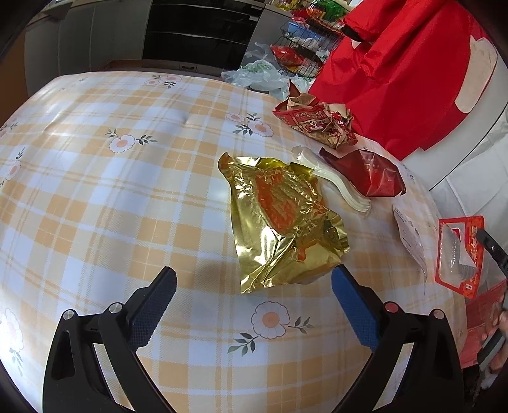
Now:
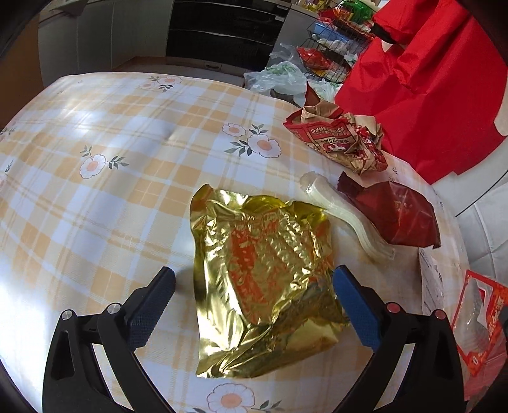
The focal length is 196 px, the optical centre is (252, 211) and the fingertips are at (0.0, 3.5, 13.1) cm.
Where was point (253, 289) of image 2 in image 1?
[276, 214]
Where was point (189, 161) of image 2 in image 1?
[207, 138]
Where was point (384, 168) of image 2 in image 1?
[355, 142]
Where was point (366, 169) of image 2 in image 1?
[340, 143]
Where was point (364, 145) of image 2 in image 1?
[337, 125]
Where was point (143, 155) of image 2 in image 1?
[168, 134]
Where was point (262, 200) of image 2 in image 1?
[269, 162]
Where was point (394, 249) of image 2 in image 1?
[370, 201]
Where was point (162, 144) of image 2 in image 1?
[181, 126]
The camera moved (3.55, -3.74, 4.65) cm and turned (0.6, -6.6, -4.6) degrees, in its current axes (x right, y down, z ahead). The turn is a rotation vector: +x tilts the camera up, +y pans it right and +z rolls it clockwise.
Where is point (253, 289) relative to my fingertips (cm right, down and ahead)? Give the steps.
Match in image 1: (276, 214)
Lens distortion: small
Corrected for the turn = (276, 214) rotated by (-0.6, 6.6, 4.6) degrees = (299, 219)
Shift in y = 219 − 289 = -70 px
Pixels from centre = 219 − 211 = 8 px
Depth = (focal length × move down − pixels from centre × move ahead) / shift = (196 × (-3.74) − 8 × 4.65) / (-70) = (-733.04 − 37.2) / (-70) = -770.24 / (-70) = 11.0 cm
Right of the camera ≈ 0.1 cm
Down from the camera ≈ 4.7 cm
From the fingertips = (right, down, depth) − fingertips = (0.1, 4.7, 11.0) − (0.0, 3.5, 13.1) = (0.1, 1.2, -2.1) cm
Between the fingers? yes
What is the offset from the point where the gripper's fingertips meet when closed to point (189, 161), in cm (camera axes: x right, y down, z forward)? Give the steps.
Match in image 1: (207, 138)
Lens distortion: small
Corrected for the turn = (207, 138) rotated by (-0.6, 6.6, 4.6) degrees = (236, 139)
Shift in x = 236 − 189 = 47 px
Pixels from centre = 236 − 252 = -16 px
Depth = (focal length × move right − pixels from centre × move ahead) / shift = (196 × 3.55 − (-16) × 4.65) / 47 = (695.8 − (-74.4)) / 47 = 770.2 / 47 = 16.4 cm
Right of the camera ≈ -5.6 cm
Down from the camera ≈ -4.4 cm
From the fingertips = (right, down, depth) − fingertips = (-5.6, -4.4, 16.4) − (0.0, 3.5, 13.1) = (-5.6, -7.9, 3.3) cm
Between the fingers? no
